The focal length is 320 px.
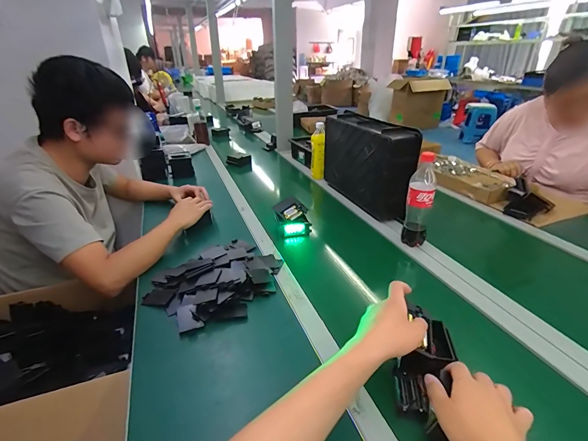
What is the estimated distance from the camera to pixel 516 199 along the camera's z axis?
3.377 feet

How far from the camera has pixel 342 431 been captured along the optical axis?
431 millimetres

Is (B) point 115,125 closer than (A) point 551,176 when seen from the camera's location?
Yes

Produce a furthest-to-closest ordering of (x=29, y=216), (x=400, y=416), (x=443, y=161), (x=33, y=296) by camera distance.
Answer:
(x=443, y=161)
(x=33, y=296)
(x=29, y=216)
(x=400, y=416)

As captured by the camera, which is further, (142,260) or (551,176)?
(551,176)

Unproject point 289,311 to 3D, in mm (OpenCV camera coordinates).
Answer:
(-9, 184, 644)

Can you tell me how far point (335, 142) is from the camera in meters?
1.12

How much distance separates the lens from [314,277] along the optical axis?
1.59m

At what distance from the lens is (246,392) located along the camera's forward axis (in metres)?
0.51

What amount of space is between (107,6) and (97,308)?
101.0cm

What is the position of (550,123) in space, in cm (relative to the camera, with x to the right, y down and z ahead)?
(92.2, -34.8, 115.1)

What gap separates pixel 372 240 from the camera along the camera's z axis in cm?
144.3

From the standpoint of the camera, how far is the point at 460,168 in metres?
1.39

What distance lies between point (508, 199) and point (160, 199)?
1.20 m

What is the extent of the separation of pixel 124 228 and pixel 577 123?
1640mm

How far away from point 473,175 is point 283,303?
1072 millimetres

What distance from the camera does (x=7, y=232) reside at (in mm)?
734

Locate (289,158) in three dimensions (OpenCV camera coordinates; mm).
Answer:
(-25, -331, 1702)

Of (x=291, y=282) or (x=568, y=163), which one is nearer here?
(x=291, y=282)

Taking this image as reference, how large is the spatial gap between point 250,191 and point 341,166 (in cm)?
66.7

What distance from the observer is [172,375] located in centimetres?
52.9

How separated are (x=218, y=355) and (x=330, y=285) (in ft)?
3.49

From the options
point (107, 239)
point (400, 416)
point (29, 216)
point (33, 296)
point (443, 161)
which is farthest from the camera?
point (443, 161)
